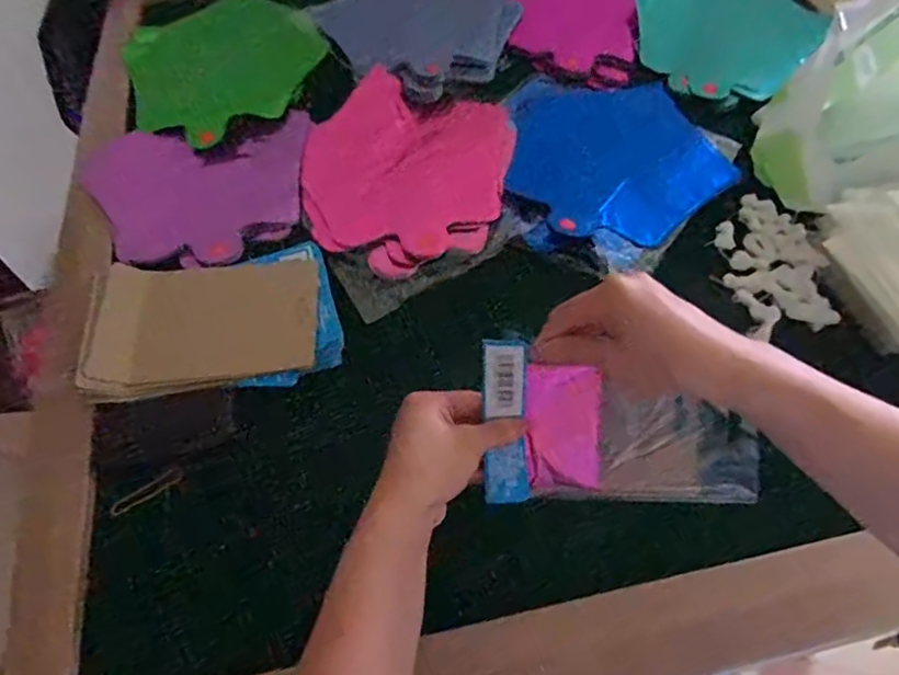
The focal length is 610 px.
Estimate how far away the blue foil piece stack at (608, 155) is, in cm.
63.6
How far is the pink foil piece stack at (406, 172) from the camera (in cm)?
62.3
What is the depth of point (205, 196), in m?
0.605
